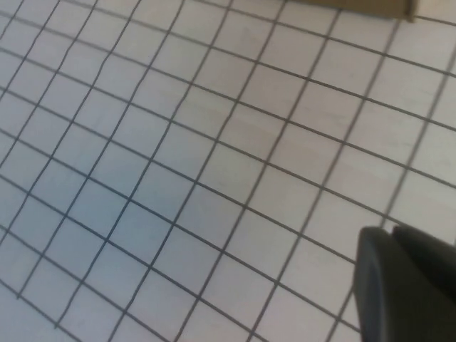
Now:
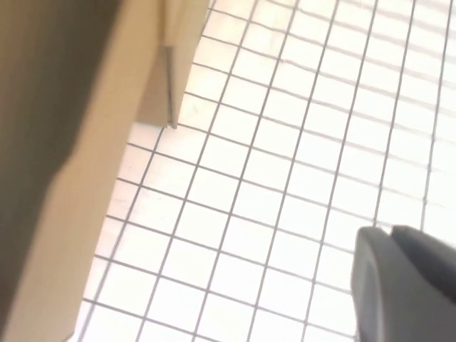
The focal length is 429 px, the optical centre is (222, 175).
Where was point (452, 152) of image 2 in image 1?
out of view
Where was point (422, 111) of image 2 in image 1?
out of view
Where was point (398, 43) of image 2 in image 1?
out of view
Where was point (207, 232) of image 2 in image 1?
out of view
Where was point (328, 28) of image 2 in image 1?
out of view
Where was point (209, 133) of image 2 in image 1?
out of view
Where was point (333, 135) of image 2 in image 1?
out of view
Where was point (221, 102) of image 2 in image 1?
out of view
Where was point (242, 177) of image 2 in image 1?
out of view
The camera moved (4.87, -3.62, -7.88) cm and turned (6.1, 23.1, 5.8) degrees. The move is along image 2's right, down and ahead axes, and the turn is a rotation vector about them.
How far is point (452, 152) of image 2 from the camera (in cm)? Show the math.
Same point in image 1: out of view, so can't triangulate
Depth ≈ 48.3 cm
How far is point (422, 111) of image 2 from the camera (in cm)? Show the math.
Same point in image 1: out of view, so can't triangulate
Depth ≈ 50.1 cm
